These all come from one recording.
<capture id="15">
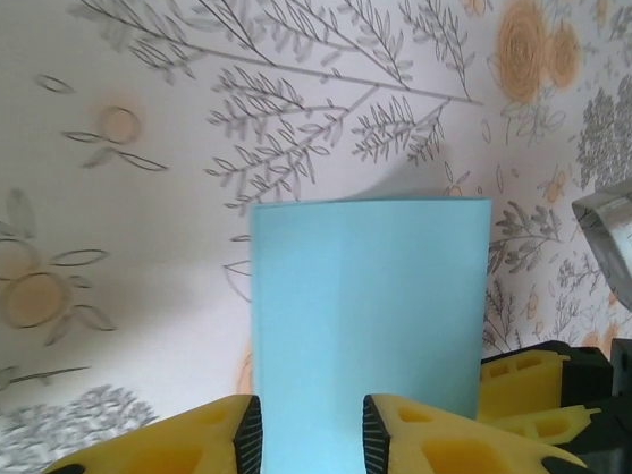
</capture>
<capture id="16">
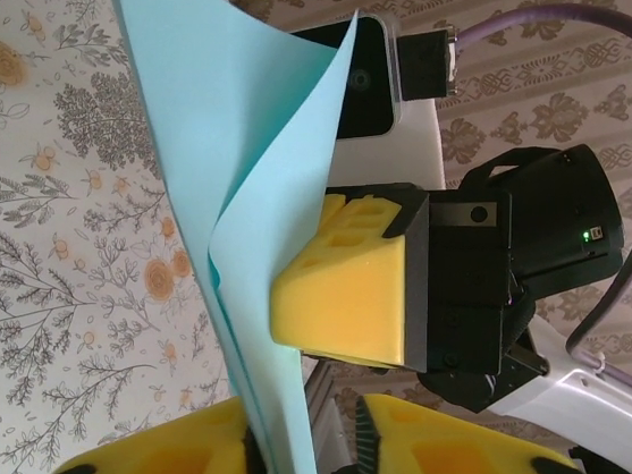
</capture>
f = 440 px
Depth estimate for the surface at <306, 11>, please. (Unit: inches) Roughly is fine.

Approximately 27 inches

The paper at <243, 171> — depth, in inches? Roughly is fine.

Approximately 3 inches

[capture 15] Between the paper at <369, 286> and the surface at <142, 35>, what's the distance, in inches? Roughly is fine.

Approximately 4 inches

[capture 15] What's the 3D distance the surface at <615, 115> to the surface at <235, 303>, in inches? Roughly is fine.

Approximately 11 inches

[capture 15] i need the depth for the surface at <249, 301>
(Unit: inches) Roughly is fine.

Approximately 5 inches

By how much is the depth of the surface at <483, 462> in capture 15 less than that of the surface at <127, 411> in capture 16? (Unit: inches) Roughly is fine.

11 inches

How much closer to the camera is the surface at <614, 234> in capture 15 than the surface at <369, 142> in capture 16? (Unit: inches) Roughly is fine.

2 inches

